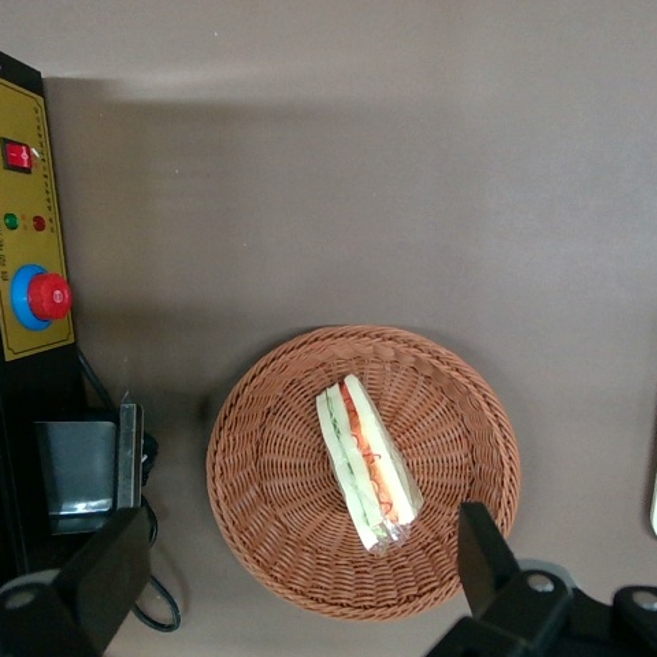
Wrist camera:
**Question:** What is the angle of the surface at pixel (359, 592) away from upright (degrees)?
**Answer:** 40

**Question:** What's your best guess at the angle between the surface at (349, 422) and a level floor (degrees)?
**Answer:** 48

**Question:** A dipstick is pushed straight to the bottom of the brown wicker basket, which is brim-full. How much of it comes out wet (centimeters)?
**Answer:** 5

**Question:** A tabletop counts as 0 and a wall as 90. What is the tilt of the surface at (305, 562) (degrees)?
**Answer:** 48

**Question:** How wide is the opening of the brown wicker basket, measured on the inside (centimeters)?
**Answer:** 27

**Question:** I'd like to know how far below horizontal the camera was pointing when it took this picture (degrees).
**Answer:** 79

